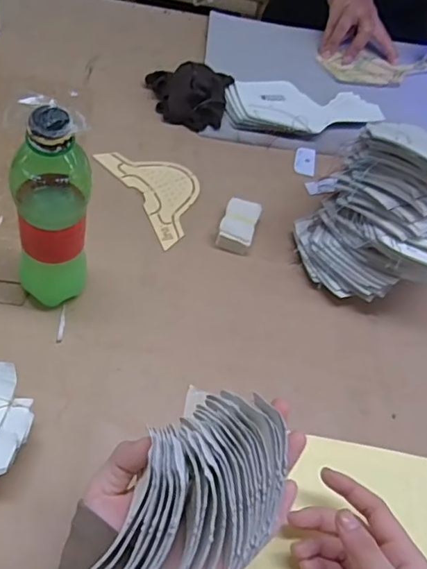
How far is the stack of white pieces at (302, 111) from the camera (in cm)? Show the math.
Endpoints: (226, 101), (385, 117)
True size ≈ 21.1 cm
Size in pixels = √((385 - 226)² + (117 - 101)²) = 160 px
Focal length ≈ 530 px
Distance = focal length · true size / size in pixels = 530 · 21.1 / 160 = 69.9 cm
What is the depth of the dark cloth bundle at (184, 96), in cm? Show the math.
Endpoints: (144, 81), (234, 81)
True size ≈ 11.5 cm
Size in pixels = 234 - 144 = 90 px
Distance = focal length · true size / size in pixels = 530 · 11.5 / 90 = 67.7 cm
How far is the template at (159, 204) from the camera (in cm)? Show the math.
Endpoints: (96, 153), (169, 249)
True size ≈ 13.7 cm
Size in pixels = √((169 - 96)² + (249 - 153)²) = 121 px
Distance = focal length · true size / size in pixels = 530 · 13.7 / 121 = 60.0 cm
